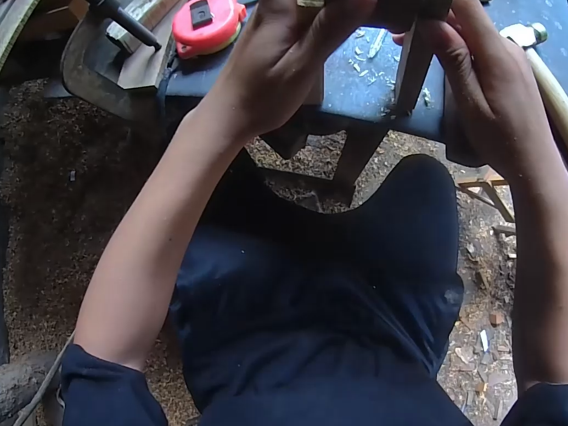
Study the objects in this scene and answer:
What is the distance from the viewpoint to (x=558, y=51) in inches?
11.27

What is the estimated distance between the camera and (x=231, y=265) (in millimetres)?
423

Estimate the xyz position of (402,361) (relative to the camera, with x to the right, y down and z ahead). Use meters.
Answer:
(0.146, 0.184, 0.374)

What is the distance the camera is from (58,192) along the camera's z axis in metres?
0.915

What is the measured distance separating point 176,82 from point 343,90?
0.518 feet

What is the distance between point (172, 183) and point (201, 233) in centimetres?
22.4

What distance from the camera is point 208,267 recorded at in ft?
1.375

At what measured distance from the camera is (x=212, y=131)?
0.697ft

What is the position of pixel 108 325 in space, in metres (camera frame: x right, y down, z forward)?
(-0.135, 0.079, 0.220)

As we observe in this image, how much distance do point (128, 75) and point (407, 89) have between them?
260 mm

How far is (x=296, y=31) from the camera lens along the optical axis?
0.575 feet

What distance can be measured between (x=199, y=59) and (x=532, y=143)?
29.2 cm

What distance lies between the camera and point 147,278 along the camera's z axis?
23.1 centimetres

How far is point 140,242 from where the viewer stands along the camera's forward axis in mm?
224

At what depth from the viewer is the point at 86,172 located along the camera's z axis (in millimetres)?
937

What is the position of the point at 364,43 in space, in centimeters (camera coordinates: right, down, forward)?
(7.2, -16.7, 29.2)
